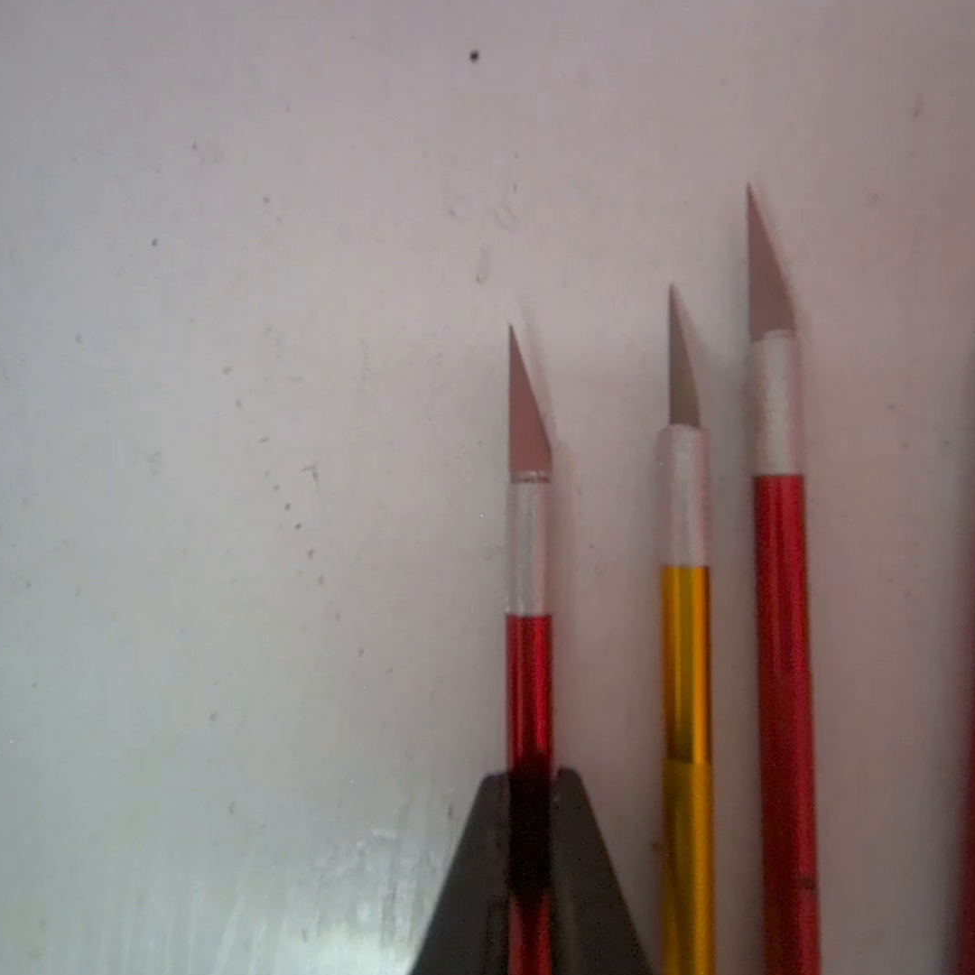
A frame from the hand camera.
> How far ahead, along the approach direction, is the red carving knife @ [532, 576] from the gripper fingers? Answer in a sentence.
The forward offset of the red carving knife @ [532, 576] from the gripper's fingertips along the tool axis is 0.020 m.
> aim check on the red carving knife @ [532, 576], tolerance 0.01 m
nope
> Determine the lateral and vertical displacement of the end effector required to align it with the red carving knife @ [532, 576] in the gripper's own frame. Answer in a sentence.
To center the red carving knife @ [532, 576] on the tool axis, the gripper moves 0.002 m to the left and 0.026 m up.
